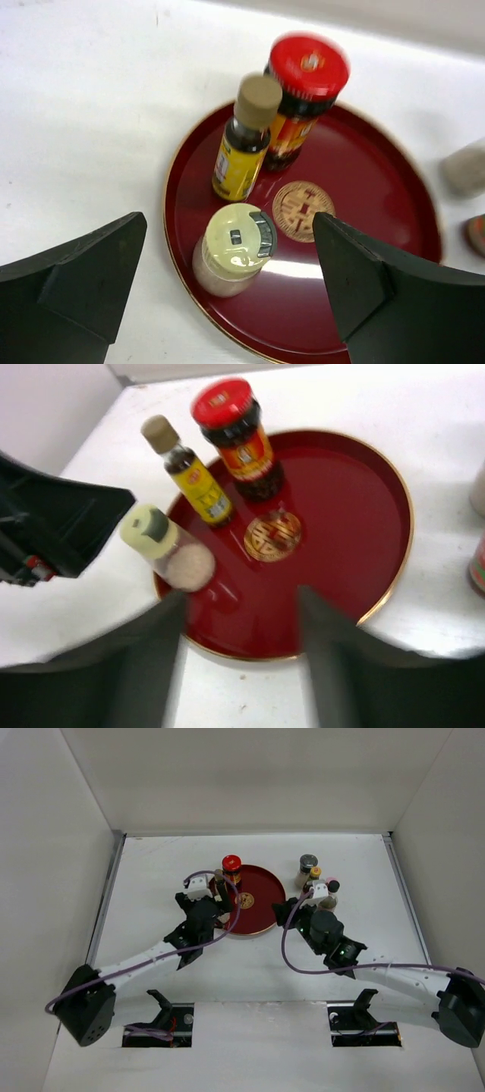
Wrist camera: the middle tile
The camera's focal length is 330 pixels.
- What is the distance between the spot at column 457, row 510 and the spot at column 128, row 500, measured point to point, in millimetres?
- Approximately 314 millimetres.
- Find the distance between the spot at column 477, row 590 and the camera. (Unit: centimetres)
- Approximately 27.4 centimetres.
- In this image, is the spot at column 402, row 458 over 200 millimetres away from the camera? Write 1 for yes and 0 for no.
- 1
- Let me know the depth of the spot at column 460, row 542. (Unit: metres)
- Approximately 0.305 metres.
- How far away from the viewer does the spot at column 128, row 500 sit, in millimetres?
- Approximately 261 millimetres.
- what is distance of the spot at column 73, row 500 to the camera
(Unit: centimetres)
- Approximately 22.6 centimetres.
